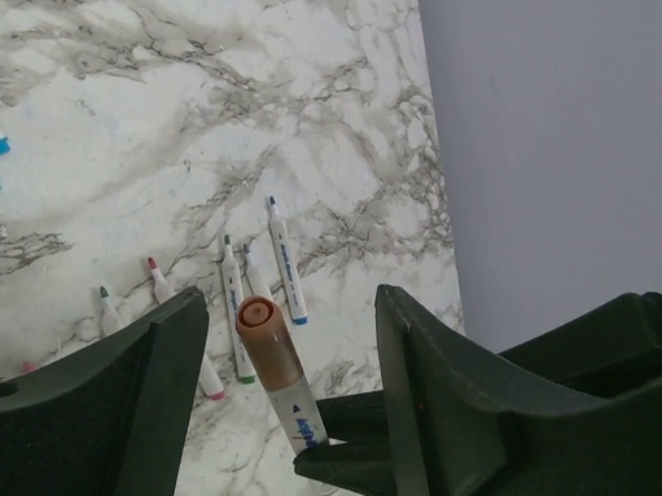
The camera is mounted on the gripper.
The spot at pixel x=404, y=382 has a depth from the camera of 108mm.
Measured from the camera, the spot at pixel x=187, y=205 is 352mm away.
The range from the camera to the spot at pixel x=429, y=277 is 668mm.
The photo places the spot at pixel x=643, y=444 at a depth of 38mm.
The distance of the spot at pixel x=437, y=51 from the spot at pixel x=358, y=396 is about 662mm.
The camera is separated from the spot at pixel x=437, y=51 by 735mm.
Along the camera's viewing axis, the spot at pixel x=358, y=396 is 186mm out.
